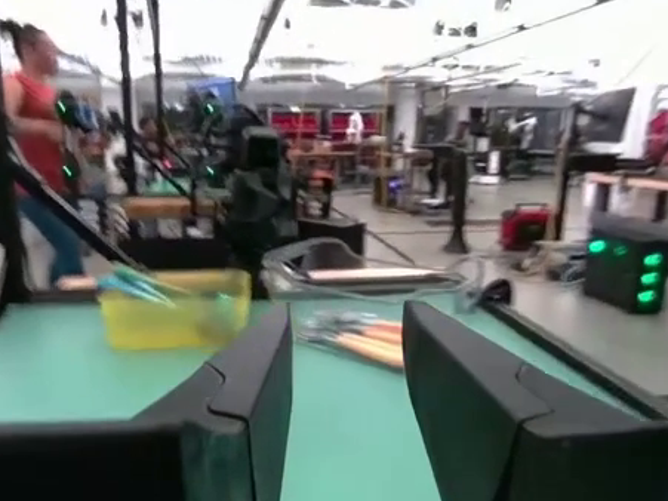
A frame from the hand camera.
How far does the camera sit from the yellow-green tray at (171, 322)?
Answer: about 1.9 feet
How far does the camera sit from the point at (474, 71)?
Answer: about 17.1 feet
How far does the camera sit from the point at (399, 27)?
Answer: about 16.7 feet
